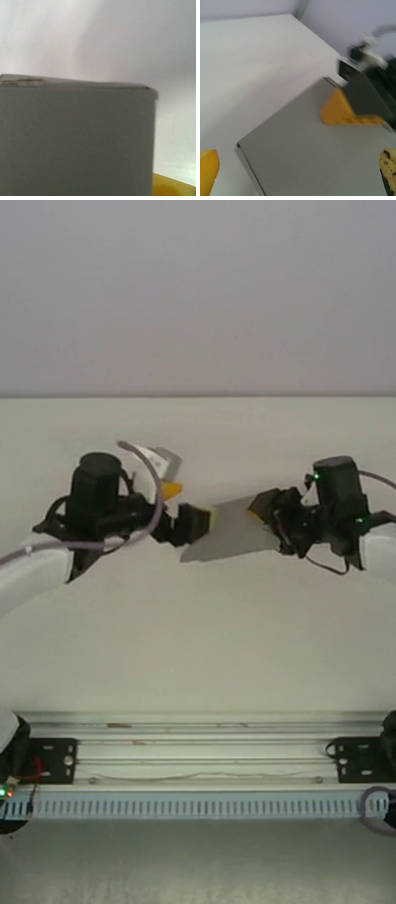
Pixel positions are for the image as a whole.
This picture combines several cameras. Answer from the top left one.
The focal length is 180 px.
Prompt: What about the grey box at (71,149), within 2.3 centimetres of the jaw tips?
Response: No.

